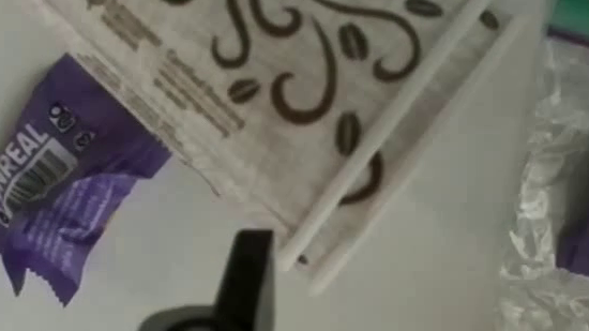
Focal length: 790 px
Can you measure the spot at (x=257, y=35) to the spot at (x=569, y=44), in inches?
That's roughly 4.3 inches.
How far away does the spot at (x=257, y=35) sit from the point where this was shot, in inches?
Maybe 6.6 inches.
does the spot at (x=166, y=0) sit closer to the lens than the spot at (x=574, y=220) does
yep
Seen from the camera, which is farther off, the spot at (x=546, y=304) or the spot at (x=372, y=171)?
The spot at (x=546, y=304) is farther.
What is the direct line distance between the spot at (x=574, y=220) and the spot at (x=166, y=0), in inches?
Around 5.7 inches, point to point.
